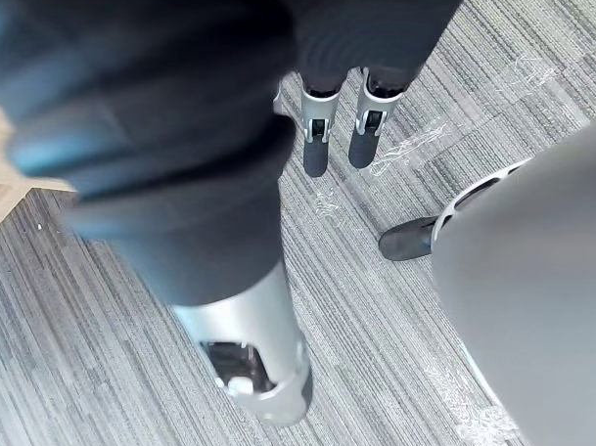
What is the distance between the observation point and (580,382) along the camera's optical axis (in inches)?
3.71

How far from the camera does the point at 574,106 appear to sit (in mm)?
500

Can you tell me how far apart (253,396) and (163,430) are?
0.898 metres

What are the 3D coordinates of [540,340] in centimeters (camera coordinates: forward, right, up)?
(10.5, 8.4, -4.1)

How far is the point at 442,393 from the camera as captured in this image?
558mm

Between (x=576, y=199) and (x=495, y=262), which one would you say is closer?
(x=576, y=199)

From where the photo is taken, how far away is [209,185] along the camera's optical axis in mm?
43

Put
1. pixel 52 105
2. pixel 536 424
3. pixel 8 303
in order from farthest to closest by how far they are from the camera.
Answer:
pixel 8 303 > pixel 536 424 > pixel 52 105

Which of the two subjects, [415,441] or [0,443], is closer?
[415,441]

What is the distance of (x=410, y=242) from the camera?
53.0 cm

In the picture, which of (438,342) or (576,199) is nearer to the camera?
(576,199)

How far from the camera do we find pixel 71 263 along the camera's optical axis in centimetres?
83.2

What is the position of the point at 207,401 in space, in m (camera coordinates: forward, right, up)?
(0.702, -0.222, -0.439)

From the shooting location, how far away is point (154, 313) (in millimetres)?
746

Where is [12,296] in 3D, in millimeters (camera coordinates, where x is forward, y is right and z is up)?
(922, -947, -245)

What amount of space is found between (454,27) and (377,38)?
2.070 feet

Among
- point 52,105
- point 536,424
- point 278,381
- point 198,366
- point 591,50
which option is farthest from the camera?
point 198,366

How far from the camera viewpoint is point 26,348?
90.5 centimetres

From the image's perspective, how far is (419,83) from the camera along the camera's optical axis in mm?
563

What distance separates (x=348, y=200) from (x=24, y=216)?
100.4cm

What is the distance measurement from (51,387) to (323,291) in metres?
0.945

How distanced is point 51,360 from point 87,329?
208 mm

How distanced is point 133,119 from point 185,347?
80.3cm
